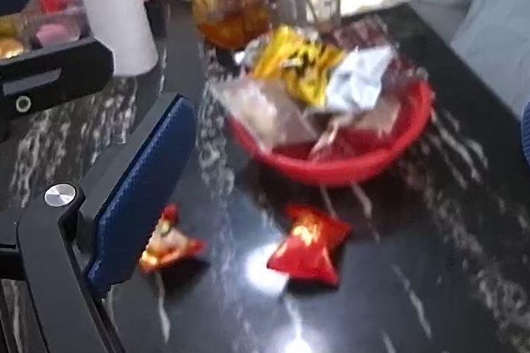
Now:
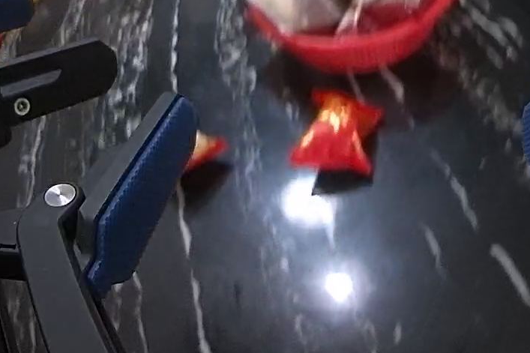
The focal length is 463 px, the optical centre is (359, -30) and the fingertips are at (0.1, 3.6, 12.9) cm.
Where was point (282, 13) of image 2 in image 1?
[262, 129]
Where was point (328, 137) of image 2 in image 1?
[300, 250]
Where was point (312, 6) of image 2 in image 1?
[291, 125]
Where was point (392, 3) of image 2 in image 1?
[366, 129]
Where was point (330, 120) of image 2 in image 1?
[302, 235]
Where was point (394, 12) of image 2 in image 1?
[368, 137]
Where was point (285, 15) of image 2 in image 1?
[265, 132]
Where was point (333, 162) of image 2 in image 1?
[303, 272]
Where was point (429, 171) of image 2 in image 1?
[391, 283]
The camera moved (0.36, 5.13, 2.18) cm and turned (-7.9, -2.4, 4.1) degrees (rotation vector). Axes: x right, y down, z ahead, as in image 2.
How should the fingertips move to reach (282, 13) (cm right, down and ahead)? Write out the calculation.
In image 1: (262, 129)
Lens distortion: too large to triangulate
Depth by eye ≈ 33.1 cm
Right of the camera = (x − centre x) × depth ÷ focal length = (282 − 359) × 33.1 ÷ 463 = -5.5 cm
Down from the camera = (y − centre y) × depth ÷ focal length = (13 − (-30)) × 33.1 ÷ 463 = 3.1 cm
From the fingertips = (right, down, depth) − fingertips = (-5.5, 3.1, 33.1) − (0.1, 3.6, 12.9) = (-5.6, -0.5, 20.2) cm
Between the fingers? no
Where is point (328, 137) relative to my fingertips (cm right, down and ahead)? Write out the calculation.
In image 1: (300, 250)
Lens distortion: too large to triangulate
Depth by eye ≈ 28.5 cm
Right of the camera ≈ -2.0 cm
Down from the camera ≈ 10.8 cm
From the fingertips = (right, down, depth) − fingertips = (-2.0, 10.8, 28.5) − (0.1, 3.6, 12.9) = (-2.1, 7.2, 15.6) cm
Between the fingers? no
